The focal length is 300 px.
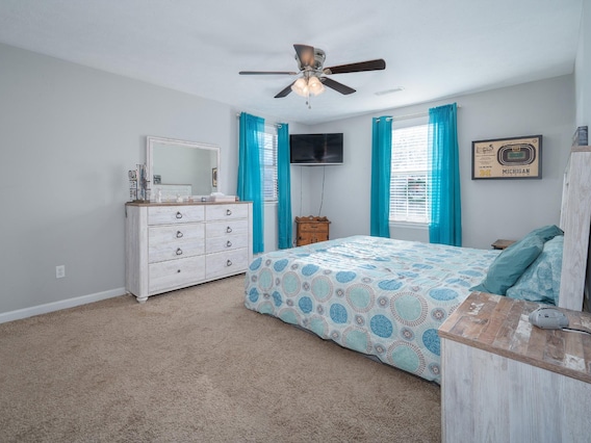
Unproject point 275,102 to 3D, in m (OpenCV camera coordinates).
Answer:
(-0.30, -1.76, 4.51)

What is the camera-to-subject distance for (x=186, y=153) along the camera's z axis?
13.6 ft

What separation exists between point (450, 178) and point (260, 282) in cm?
309

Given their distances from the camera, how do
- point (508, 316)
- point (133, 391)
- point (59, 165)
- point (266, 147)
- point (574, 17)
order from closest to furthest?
point (508, 316)
point (133, 391)
point (574, 17)
point (59, 165)
point (266, 147)

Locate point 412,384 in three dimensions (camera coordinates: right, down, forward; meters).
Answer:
(0.72, 1.00, 1.88)

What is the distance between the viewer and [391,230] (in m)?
5.01

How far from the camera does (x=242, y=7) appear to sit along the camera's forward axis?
7.41ft

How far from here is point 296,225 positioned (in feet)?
18.9

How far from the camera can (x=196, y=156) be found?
13.9ft

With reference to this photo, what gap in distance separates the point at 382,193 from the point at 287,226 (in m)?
1.74

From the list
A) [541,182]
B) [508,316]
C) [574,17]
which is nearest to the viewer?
[508,316]

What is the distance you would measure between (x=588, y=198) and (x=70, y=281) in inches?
167

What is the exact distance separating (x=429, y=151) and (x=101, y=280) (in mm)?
4661

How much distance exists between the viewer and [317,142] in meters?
5.46

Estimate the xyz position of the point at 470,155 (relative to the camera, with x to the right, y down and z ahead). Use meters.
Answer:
(2.43, -0.92, 4.22)

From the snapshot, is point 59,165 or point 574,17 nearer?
point 574,17

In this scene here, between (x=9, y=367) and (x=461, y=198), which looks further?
(x=461, y=198)

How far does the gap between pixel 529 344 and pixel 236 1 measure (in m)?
2.62

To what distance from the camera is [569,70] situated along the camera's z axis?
341cm

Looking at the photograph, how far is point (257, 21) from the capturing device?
2433mm

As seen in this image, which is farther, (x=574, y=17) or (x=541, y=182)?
(x=541, y=182)

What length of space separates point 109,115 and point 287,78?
81.8 inches

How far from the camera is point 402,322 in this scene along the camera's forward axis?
1952 millimetres
